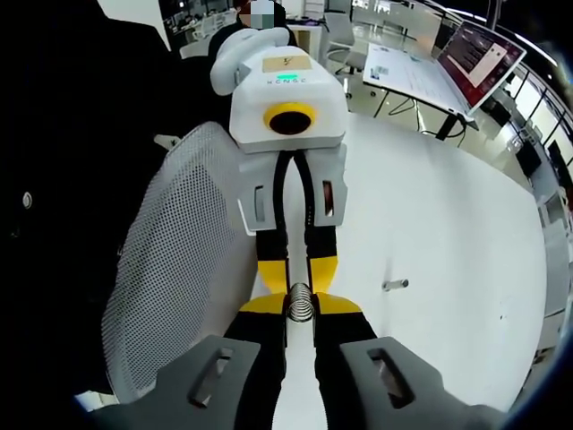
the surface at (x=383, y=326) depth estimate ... 22.5 cm
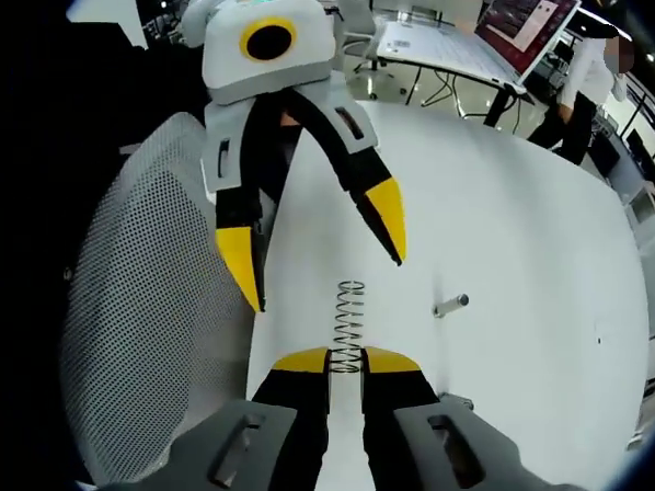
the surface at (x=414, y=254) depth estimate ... 26.0 cm
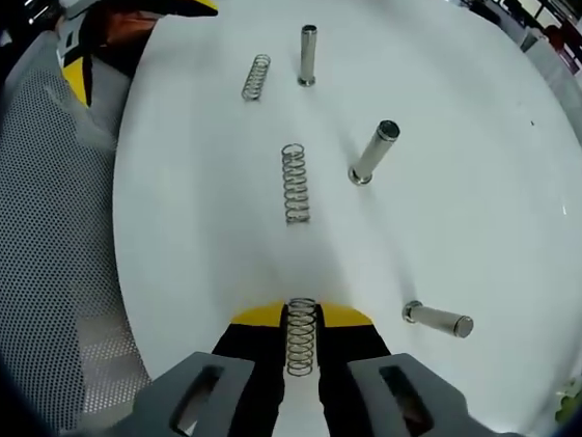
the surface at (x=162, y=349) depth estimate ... 12.4 cm
